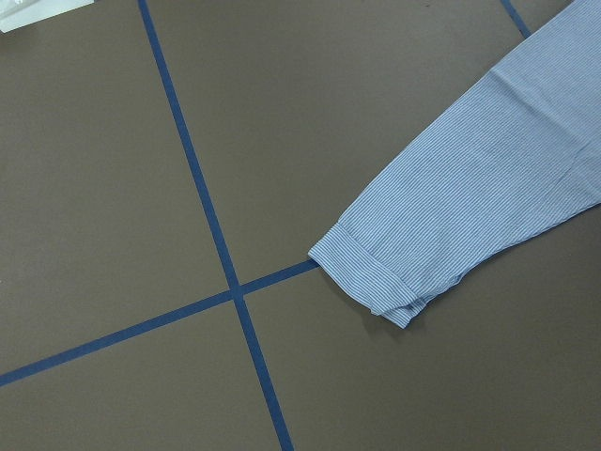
Distance of point [223, 127] from the lens? [inches] Round it. Answer: About 19 inches
Between point [134, 15] and point [351, 392], which is nearer the lens? Answer: Point [351, 392]
Estimate the distance from the camera to point [418, 91]. [inches] Round it. Answer: About 19 inches
